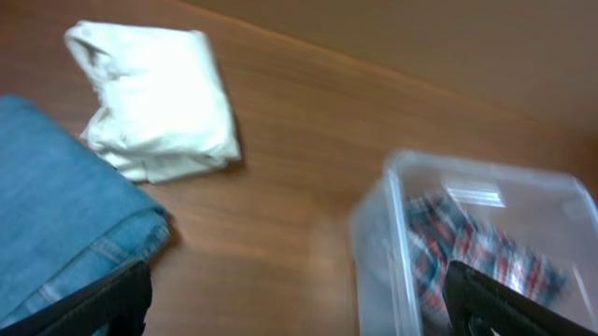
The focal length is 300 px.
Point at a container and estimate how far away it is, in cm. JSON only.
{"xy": [534, 203], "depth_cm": 41.1}
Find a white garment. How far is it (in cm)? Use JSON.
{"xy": [159, 131], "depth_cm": 31.7}
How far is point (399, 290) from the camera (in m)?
0.264
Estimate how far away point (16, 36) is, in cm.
39.3
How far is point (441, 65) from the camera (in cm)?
54.2
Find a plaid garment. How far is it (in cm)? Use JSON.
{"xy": [449, 237], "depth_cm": 34.6}
